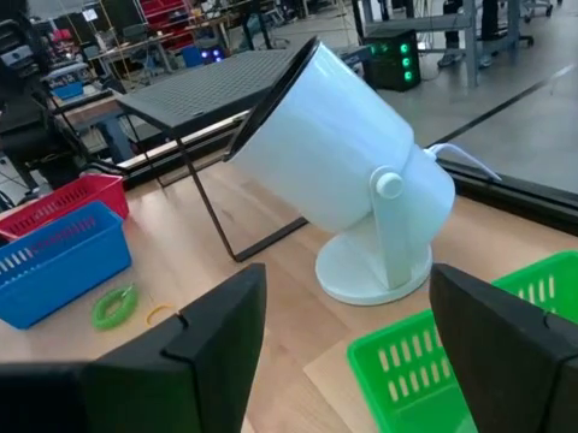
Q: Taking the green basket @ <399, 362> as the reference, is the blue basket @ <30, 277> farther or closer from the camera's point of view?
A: farther
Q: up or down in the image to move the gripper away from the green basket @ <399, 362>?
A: up
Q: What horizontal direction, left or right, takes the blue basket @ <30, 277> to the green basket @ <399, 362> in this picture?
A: right
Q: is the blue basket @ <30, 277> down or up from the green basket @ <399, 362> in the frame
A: up
